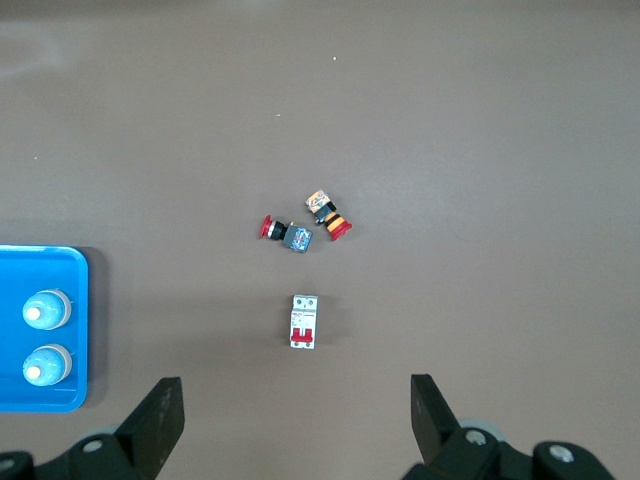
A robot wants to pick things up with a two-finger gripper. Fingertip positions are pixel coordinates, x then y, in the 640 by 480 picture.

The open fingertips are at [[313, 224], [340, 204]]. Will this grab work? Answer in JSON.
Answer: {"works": true}

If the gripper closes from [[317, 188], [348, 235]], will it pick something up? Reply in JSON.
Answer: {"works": true}

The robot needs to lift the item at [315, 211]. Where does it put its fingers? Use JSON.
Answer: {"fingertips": [[314, 226], [340, 204]]}

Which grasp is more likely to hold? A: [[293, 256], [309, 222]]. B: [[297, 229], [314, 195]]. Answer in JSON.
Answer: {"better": "A", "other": "finger_hits_object"}

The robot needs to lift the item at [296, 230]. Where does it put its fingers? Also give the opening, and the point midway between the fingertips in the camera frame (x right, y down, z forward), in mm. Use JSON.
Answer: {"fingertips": [[281, 250], [293, 218]], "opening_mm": 54, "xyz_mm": [-55, -12, 616]}

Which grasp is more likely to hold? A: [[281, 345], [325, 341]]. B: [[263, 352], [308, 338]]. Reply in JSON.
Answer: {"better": "A", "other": "finger_hits_object"}

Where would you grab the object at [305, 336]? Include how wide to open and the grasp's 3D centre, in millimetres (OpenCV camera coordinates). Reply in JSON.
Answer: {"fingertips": [[285, 320], [323, 321]], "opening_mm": 56, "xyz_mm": [-27, 120, 586]}

